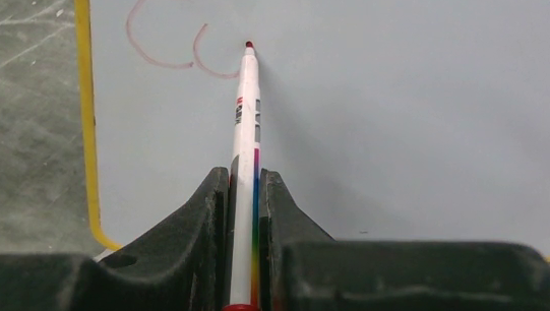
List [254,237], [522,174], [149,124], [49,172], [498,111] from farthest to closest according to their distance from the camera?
[49,172]
[522,174]
[498,111]
[149,124]
[254,237]

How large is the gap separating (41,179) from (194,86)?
0.507ft

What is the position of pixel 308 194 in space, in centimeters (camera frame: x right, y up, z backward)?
(2.0, -2.3, -27.0)

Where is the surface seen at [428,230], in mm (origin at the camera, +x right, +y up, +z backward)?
(104, -50, -305)

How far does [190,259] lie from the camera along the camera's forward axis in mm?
85

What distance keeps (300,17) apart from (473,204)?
0.588ft

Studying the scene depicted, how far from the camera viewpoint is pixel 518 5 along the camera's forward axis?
20.8 cm

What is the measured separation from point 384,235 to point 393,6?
0.525 ft

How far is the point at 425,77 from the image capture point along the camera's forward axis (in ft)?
0.744

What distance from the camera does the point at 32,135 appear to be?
0.303m

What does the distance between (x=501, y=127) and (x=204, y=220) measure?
0.696 ft

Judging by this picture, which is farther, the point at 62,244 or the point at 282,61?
the point at 62,244

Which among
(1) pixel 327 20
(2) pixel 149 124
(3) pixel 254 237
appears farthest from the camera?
(2) pixel 149 124

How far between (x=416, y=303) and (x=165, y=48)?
7.42 inches

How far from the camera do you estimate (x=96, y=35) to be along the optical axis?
0.193 m

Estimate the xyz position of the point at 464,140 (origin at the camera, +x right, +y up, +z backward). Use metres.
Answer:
(0.109, 0.009, -0.257)

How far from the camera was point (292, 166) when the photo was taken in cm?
25.4

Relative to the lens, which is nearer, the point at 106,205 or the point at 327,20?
the point at 327,20

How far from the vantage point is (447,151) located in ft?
0.856

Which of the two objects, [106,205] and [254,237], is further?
[106,205]

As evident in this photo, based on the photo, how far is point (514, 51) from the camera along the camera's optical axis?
22.4cm

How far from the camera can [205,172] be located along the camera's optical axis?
0.249 m

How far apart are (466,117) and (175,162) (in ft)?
0.536
